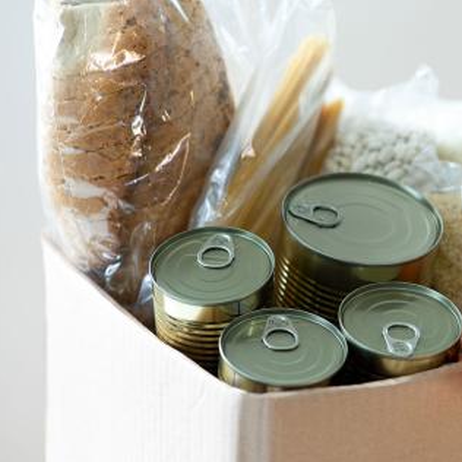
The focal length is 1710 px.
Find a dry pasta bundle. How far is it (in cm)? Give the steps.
Pixel: (275, 130)
Edge pixels: (234, 224), (328, 8)
Size in the image = √((328 − 234)² + (224 − 8)²) = 236 px
True size ≈ 15.7 cm
Distance = focal length × true size ÷ size in the image = 1710 × 15.7 ÷ 236 = 113.8 cm
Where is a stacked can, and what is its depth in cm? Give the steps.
Pixel: (351, 240)
Edge pixels: (278, 266), (434, 209)
Size in the image = √((434 − 278)² + (266 − 209)²) = 166 px
True size ≈ 10.3 cm
Distance = focal length × true size ÷ size in the image = 1710 × 10.3 ÷ 166 = 106.1 cm
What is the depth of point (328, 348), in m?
0.98
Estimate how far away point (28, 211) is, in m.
1.30
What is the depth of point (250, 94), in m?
1.13
